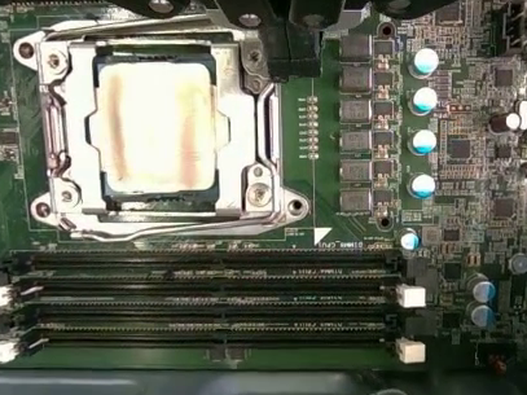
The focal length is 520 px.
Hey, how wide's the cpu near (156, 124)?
50mm
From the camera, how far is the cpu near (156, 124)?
175mm
